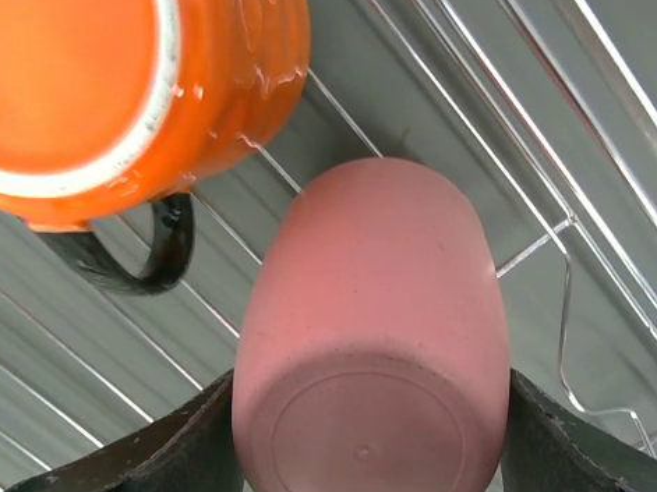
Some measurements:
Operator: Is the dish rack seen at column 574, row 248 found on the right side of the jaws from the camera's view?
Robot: yes
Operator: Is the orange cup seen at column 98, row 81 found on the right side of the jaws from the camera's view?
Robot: no
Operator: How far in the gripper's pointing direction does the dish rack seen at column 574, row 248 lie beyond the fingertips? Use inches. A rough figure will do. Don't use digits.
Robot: three inches
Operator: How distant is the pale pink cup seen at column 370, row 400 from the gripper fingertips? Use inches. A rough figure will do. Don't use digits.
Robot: two inches
